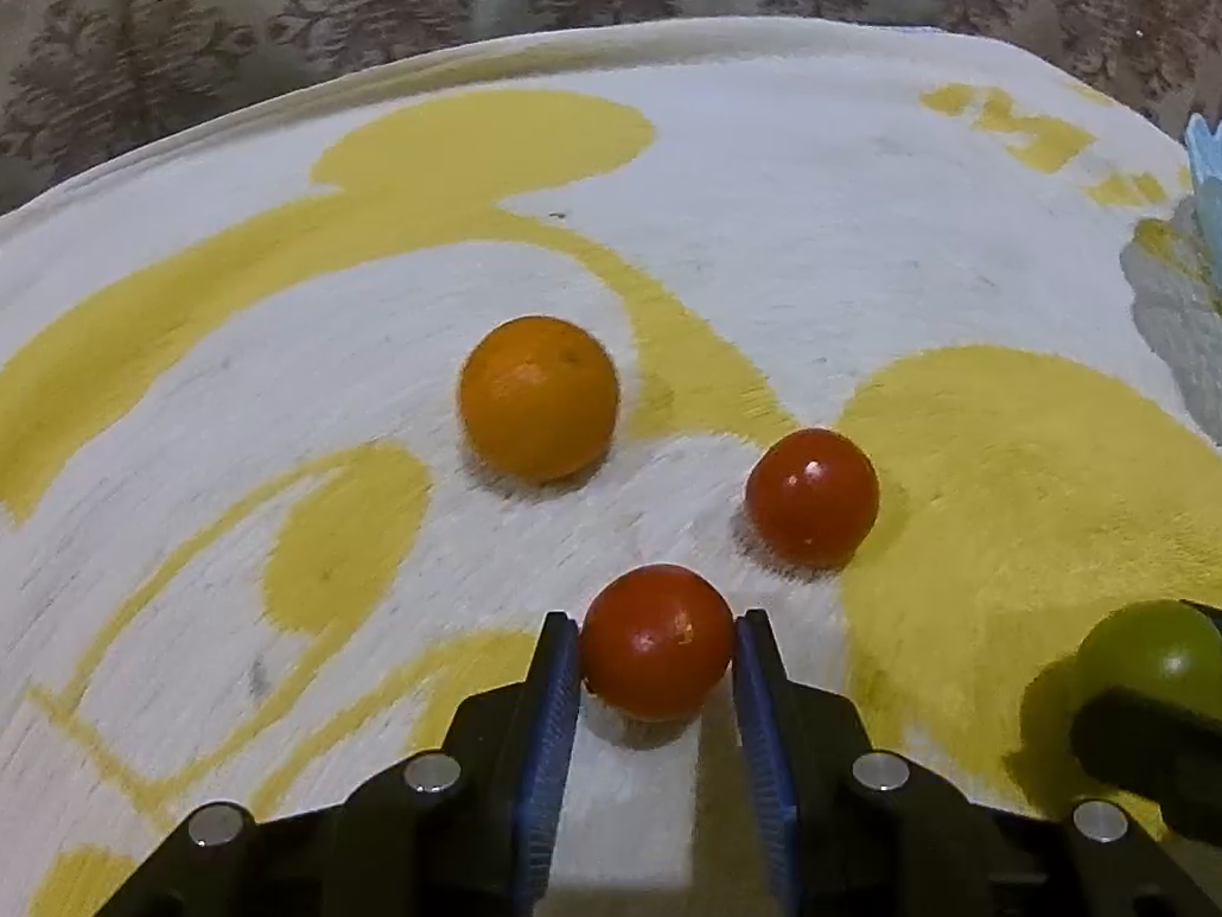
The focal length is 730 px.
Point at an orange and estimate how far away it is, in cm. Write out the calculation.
Position in the image: (534, 384)
Endpoints: (538, 316), (538, 482)
Apparent size = 482 - 316 = 166 px
Physical size: about 3.9 cm
Distance = focal length * physical size / apparent size = 730 * 3.9 / 166 = 17.2 cm
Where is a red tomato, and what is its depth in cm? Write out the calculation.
Position in the image: (660, 630)
Endpoints: (610, 703), (701, 578)
Apparent size = sqrt((701 - 610)^2 + (703 - 578)^2) = 155 px
Physical size: about 2.7 cm
Distance = focal length * physical size / apparent size = 730 * 2.7 / 155 = 12.7 cm
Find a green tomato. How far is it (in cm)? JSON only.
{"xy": [1168, 651], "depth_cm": 10.4}
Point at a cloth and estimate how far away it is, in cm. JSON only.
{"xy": [132, 528], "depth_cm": 15.9}
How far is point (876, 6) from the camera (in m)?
0.479
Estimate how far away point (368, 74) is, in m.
0.331
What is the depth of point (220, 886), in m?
0.056
